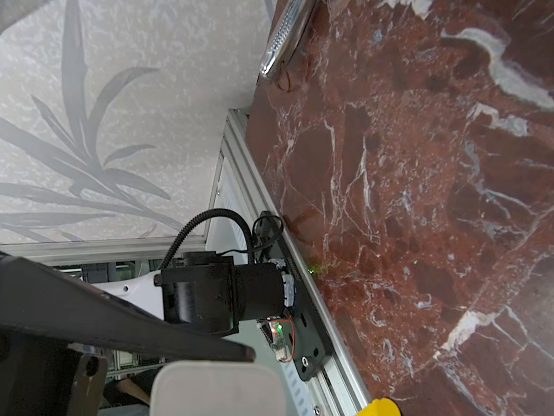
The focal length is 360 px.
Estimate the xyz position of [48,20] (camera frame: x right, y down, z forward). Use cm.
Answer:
(-30.0, -22.8, 44.6)

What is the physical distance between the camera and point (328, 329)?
1.203ft

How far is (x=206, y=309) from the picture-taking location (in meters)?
0.354

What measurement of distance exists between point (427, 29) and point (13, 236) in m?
0.712

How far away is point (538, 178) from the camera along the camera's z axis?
211 millimetres

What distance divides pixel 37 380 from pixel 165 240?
679mm

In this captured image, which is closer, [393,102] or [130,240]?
[393,102]

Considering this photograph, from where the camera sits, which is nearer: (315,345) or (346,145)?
(346,145)

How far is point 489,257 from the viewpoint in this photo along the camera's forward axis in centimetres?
23.0

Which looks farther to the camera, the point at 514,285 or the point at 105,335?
the point at 514,285

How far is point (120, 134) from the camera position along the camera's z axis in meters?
0.579

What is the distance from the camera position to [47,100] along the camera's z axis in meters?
0.501

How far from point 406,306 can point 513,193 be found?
0.333ft

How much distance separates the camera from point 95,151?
1.897ft

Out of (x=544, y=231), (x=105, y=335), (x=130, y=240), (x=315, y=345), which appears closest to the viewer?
(x=105, y=335)

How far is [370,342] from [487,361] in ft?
0.330

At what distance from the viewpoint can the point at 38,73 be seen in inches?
18.72

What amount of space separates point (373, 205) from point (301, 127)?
14.1 cm

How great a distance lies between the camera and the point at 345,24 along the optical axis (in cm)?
35.0

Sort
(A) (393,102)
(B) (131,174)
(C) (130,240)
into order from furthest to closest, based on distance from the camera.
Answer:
(C) (130,240) → (B) (131,174) → (A) (393,102)

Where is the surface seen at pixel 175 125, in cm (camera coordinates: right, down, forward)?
(-17.8, -13.0, 60.8)

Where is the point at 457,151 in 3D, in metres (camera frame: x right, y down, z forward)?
(0.108, -0.030, 0.250)

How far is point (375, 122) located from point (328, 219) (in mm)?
97
